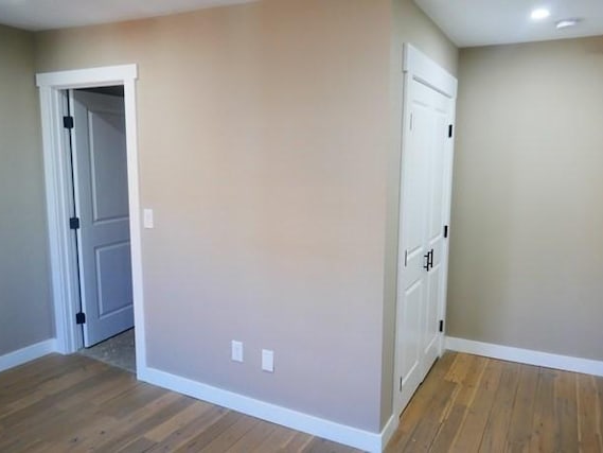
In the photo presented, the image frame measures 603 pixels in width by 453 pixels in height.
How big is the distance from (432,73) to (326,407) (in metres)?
2.09

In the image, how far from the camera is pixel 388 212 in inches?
92.4

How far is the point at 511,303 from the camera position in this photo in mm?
3565

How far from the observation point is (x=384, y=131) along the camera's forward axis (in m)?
2.28

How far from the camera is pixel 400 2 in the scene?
2.28m

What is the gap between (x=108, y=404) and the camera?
303 cm

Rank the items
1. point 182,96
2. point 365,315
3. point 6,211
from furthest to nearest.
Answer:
1. point 6,211
2. point 182,96
3. point 365,315

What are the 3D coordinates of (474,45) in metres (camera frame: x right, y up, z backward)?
(1.28, 1.34, -3.38)

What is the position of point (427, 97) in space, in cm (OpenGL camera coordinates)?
(78, 80, -281)

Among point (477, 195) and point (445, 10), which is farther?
point (477, 195)

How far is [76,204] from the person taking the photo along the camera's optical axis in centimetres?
370

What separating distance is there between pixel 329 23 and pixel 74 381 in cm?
295

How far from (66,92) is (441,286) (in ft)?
10.6

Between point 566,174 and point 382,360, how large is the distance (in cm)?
202

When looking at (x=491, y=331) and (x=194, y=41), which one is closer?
(x=194, y=41)

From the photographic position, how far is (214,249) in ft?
9.50

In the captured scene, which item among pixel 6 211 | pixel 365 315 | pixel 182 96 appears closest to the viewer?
pixel 365 315

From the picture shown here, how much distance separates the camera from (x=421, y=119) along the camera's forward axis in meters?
2.75

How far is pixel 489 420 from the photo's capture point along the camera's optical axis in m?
2.81

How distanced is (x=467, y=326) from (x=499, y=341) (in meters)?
0.26

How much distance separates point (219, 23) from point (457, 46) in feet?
5.89

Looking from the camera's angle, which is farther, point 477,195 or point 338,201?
point 477,195

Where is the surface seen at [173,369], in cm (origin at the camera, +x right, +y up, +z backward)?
(-88, -99, -320)
